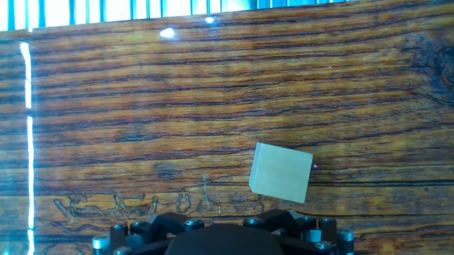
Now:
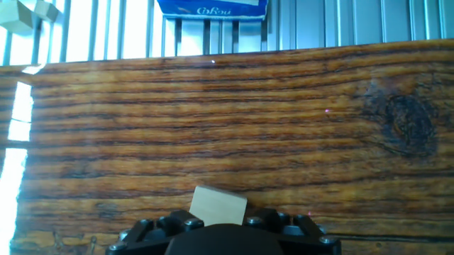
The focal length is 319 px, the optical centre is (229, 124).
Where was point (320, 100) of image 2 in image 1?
[371, 54]
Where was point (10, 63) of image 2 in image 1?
[47, 24]
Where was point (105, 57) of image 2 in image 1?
[148, 14]
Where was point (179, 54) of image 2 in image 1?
[225, 10]
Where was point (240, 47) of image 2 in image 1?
[289, 1]
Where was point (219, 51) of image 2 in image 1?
[267, 5]
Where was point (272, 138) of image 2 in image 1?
[324, 94]
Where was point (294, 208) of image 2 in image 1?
[347, 160]
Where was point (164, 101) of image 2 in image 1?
[214, 60]
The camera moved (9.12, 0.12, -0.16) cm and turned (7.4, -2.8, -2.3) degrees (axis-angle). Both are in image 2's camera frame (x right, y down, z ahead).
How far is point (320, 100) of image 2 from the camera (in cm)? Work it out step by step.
Same point in image 1: (371, 54)
Lens distortion: small
Without the rotation = (371, 54) rotated by (-7.4, 2.8, 2.3) degrees = (389, 101)
Parallax in x = 389 - 320 = 69 px
Pixels from centre = 389 - 229 = 160 px
Depth = (focal length * move right - pixels from centre * move ahead) / parallax = (319 * 9.12 - 160 * (-0.16)) / 69 = (2909.28 - (-25.6)) / 69 = 2934.88 / 69 = 42.5 cm
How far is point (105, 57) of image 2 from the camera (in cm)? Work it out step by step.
Same point in image 1: (148, 14)
Lens distortion: small
Without the rotation = (148, 14) rotated by (-7.4, 2.8, 2.3) degrees = (170, 57)
Parallax in x = 170 - 105 = 65 px
Pixels from centre = 170 - 229 = -59 px
Depth = (focal length * move right - pixels from centre * move ahead) / parallax = (319 * 9.12 - (-59) * (-0.16)) / 65 = (2909.28 - 9.44) / 65 = 2899.84 / 65 = 44.6 cm
